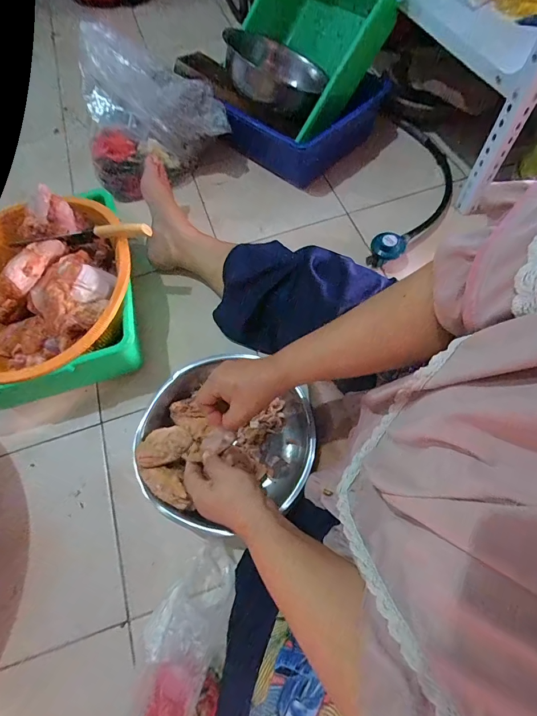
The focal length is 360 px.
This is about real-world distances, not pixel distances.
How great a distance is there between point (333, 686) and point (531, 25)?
99.4cm

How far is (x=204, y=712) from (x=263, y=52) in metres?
1.182

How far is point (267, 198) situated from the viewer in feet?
2.790

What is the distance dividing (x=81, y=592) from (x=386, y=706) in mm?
458

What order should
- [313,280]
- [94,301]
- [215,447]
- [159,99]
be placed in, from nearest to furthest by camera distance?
[215,447] < [313,280] < [94,301] < [159,99]

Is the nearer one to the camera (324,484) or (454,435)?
(454,435)

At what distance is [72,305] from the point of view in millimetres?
587

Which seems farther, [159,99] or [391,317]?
[159,99]

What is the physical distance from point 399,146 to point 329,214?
10.11 inches

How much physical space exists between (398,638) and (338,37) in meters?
1.141

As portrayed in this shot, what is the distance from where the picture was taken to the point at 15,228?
0.687 metres

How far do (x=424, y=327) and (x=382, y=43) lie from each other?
915mm

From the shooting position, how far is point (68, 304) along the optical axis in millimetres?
588

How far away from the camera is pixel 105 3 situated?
128.2 cm

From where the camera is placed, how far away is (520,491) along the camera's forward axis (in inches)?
8.13

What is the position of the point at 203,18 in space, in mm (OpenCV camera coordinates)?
(-224, -1175, 1239)

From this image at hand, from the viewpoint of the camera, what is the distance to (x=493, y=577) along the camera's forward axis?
0.199 metres

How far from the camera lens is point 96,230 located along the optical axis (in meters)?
0.604

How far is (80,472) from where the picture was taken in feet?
1.944

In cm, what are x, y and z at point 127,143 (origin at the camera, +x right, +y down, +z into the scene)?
(-29.5, -45.0, 75.3)

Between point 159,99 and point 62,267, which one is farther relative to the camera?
point 159,99

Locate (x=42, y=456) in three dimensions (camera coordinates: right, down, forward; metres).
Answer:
(-0.381, 0.167, 0.603)

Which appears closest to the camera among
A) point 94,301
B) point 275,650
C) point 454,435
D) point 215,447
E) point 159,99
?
point 454,435
